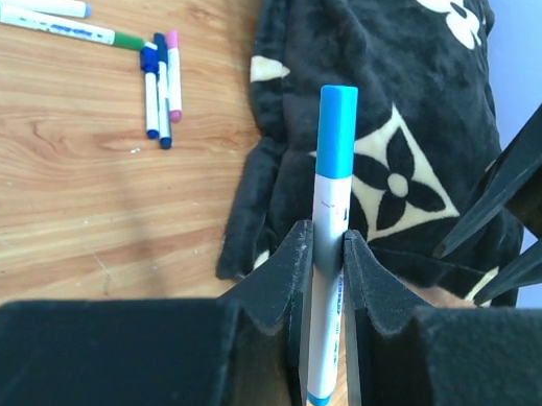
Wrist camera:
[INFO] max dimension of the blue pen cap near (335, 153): 3 cm
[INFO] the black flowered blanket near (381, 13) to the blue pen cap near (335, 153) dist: 38 cm
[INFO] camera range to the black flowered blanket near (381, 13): 46 cm
